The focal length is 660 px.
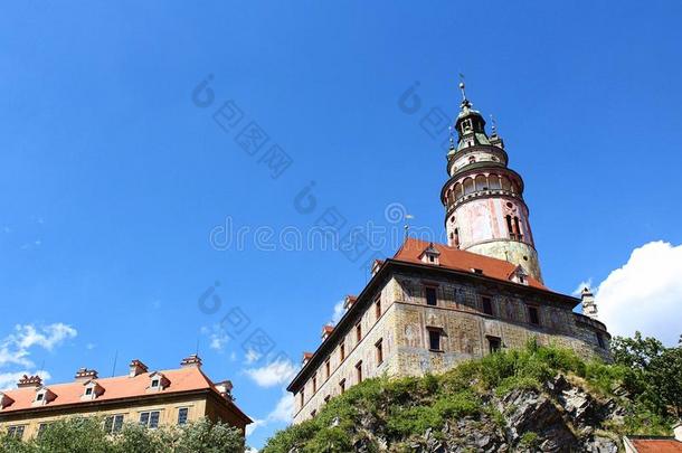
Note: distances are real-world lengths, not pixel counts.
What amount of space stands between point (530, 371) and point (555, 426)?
2804 millimetres

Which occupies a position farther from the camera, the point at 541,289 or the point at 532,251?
the point at 532,251

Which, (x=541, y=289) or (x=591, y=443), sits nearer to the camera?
(x=591, y=443)

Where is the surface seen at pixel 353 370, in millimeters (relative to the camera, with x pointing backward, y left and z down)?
(-40375, -786, 8815)

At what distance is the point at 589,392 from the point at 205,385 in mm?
26870

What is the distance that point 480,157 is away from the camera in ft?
184

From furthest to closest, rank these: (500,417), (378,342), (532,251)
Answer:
1. (532,251)
2. (378,342)
3. (500,417)

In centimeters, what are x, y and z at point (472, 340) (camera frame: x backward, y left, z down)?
(-3753, -746, 648)

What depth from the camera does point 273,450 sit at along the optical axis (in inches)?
1324

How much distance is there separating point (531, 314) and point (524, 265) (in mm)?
8595

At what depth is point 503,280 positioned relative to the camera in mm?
41031

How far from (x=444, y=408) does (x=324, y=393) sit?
48.7 ft

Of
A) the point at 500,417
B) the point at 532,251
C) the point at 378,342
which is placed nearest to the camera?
the point at 500,417

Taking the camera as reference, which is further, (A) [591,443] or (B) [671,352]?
(B) [671,352]

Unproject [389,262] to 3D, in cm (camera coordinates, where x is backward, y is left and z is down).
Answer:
(-3791, -279, 205)

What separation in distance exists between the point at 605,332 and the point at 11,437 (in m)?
37.3

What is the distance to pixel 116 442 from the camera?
3428 centimetres

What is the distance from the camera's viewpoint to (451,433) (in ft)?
99.5

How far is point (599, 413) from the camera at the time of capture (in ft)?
108

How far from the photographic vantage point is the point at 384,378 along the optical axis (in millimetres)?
34500

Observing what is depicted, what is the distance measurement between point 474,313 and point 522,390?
7594 millimetres

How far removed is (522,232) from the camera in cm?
5081

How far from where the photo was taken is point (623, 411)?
32.9 meters
